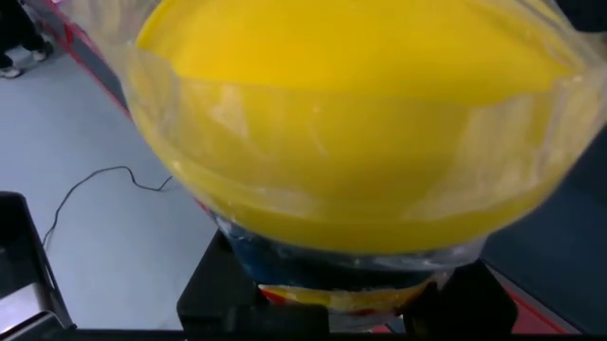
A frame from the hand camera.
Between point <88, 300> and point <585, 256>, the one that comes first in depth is point <585, 256>.
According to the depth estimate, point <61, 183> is 5.0 ft from the camera.
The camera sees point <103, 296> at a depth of 4.0 ft.
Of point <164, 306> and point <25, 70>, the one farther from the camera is point <25, 70>.
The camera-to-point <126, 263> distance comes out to 4.1 ft.
